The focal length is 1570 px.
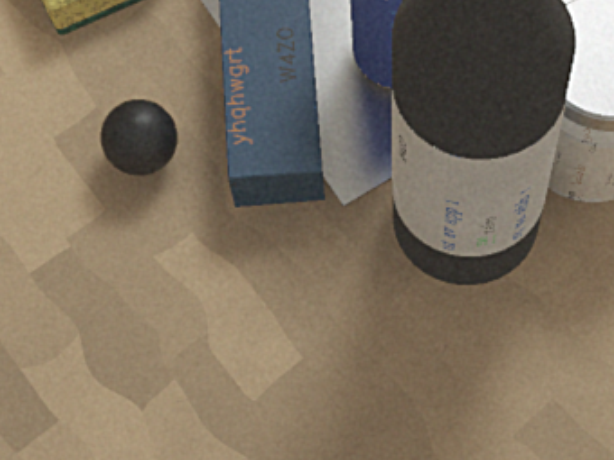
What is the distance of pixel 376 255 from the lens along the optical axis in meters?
0.806

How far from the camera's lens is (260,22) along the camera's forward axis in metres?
0.818

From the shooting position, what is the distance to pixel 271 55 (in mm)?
810

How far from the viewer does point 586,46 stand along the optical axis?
740 millimetres

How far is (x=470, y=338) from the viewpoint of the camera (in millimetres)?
786

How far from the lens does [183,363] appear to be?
2.590 ft

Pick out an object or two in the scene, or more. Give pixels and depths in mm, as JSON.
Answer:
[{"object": "ball", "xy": [139, 138], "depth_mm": 797}, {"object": "bottle", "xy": [479, 78], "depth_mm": 611}]
